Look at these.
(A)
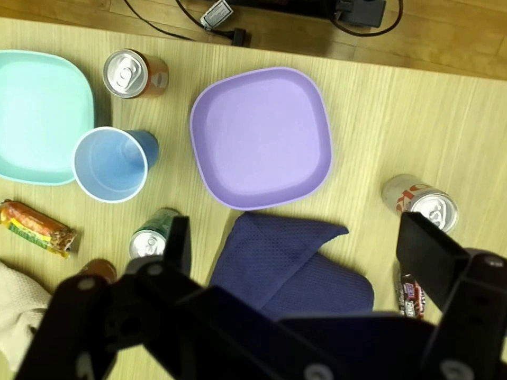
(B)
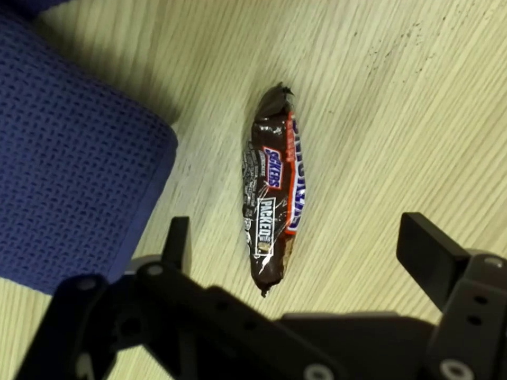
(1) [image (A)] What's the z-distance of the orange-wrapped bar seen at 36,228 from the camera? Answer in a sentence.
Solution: The distance between the lens and the orange-wrapped bar seen at 36,228 is 58.6 centimetres.
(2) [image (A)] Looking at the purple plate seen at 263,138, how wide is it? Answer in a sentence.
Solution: The purple plate seen at 263,138 measures 18.4 centimetres across.
